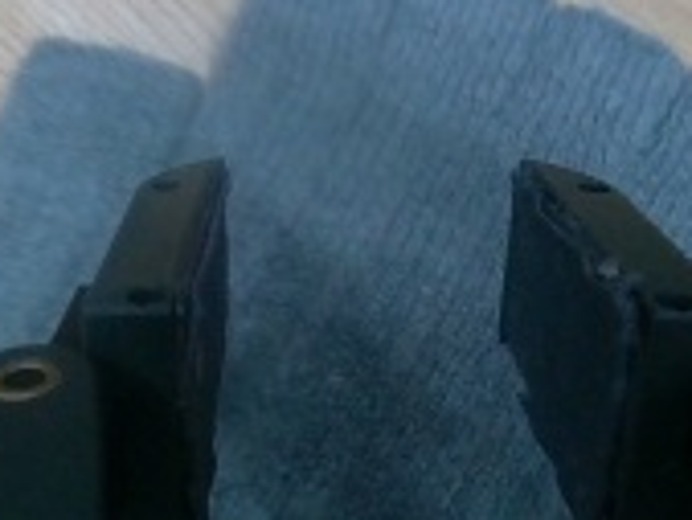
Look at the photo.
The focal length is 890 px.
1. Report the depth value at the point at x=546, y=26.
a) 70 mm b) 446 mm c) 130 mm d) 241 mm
c
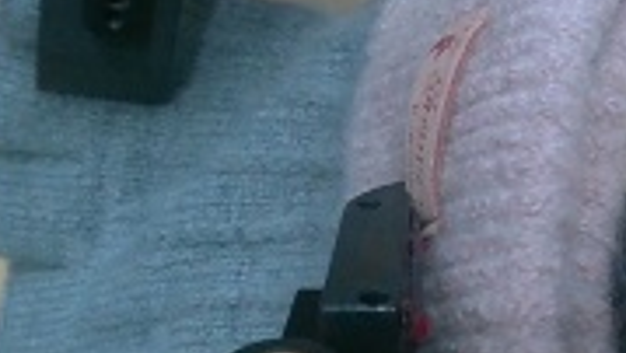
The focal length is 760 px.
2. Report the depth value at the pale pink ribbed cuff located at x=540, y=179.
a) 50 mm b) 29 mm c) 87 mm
c
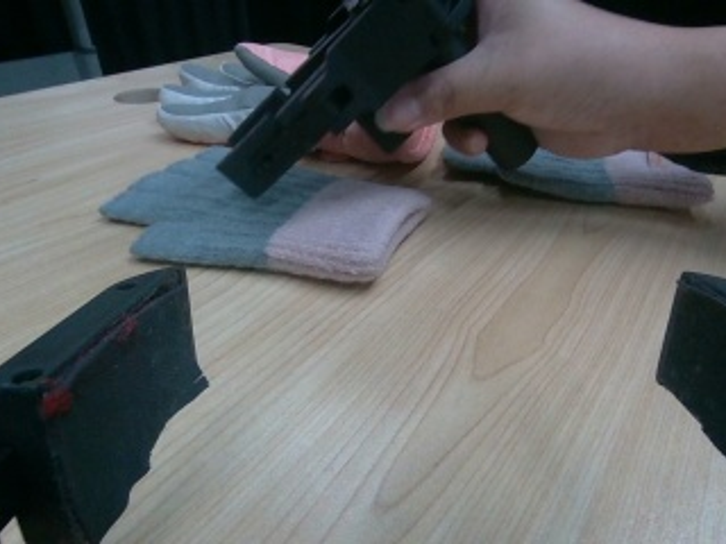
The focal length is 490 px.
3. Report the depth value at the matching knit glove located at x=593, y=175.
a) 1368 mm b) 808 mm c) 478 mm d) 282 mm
d
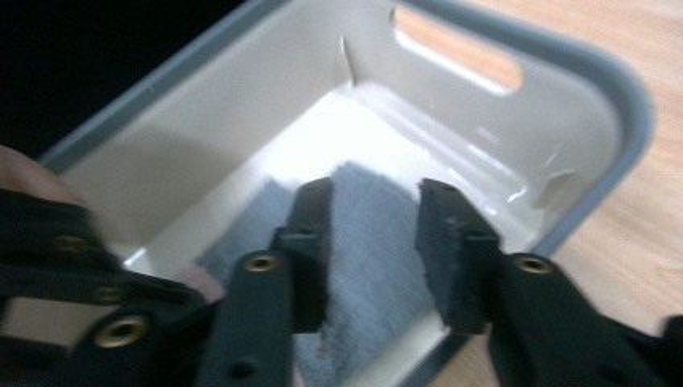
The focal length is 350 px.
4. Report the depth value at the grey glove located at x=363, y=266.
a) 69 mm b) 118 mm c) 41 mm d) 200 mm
d
